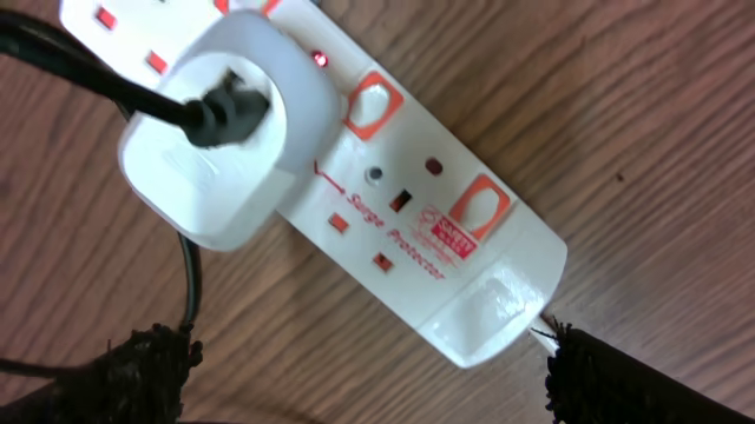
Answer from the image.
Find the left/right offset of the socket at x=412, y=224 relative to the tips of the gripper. Right: 1.3 cm.
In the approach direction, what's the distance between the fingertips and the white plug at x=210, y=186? 3.0 cm.
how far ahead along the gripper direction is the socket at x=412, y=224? 5.2 cm.
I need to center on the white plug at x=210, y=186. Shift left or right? Left.
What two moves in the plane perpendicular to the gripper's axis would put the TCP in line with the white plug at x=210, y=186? Left: 4.7 cm; up: 3.2 cm.
